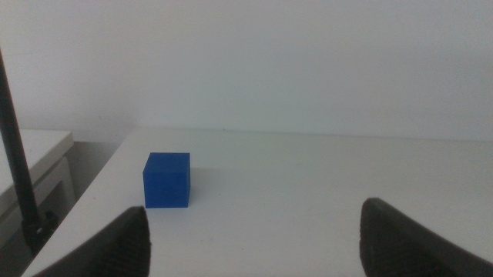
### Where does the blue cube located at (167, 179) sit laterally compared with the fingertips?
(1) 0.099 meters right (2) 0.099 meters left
2

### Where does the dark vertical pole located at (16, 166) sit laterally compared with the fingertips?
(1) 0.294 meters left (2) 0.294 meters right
1

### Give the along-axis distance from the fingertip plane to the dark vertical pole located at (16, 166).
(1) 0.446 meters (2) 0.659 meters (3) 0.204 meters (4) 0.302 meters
4

